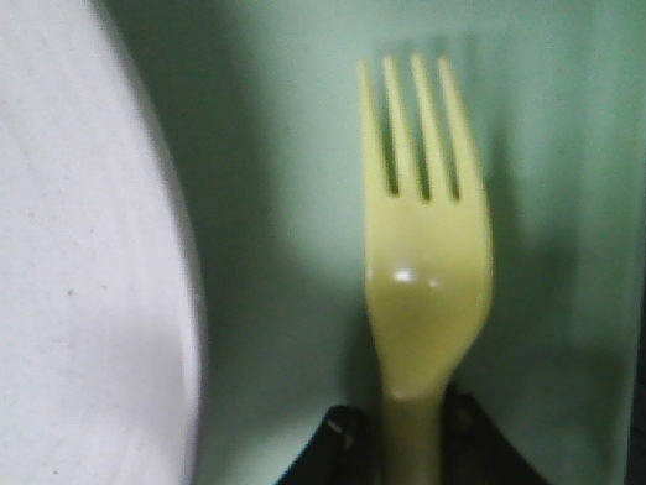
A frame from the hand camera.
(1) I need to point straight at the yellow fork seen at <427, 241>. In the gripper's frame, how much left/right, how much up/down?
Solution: right by 3 mm and up by 39 mm
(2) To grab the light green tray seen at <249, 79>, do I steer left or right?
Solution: left
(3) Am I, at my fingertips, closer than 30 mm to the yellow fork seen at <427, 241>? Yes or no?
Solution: no
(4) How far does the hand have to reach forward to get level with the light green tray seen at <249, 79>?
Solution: 19 mm
